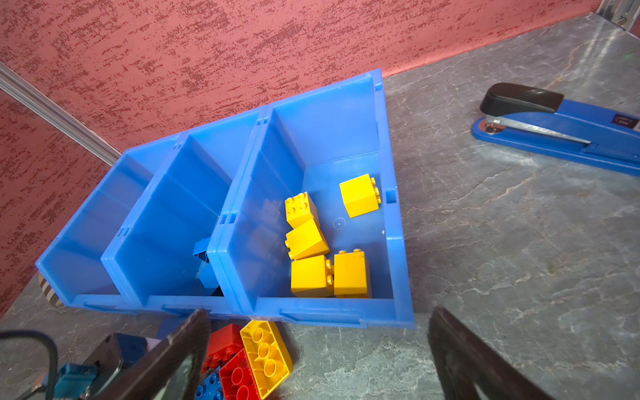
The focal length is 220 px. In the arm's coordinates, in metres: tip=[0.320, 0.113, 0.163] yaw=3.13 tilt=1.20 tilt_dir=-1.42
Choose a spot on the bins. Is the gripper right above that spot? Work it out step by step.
Bins: at (325, 314)
Spot straight below the gripper: (381, 364)
Error right in the image ≈ -0.028 m
Error up in the image ≈ 0.027 m
Image right, in the arm's axes = (cos(yaw), sin(yaw)) = (cos(3.13), sin(3.13)) = (-1.000, 0.012)
Image up, in the arm's axes = (-sin(yaw), cos(yaw)) = (-0.012, -1.000)
Move = error right × image right + error up × image up = -0.028 × (-1.000, 0.012) + 0.027 × (-0.012, -1.000) = (0.028, -0.027) m
Target = tip + move = (0.320, 0.113) + (0.028, -0.027) = (0.348, 0.086) m
Distance to move = √(0.028² + (-0.027)²) = 0.039 m
Lined up (within 0.02 m)? 0.039 ≥ 0.02, so no
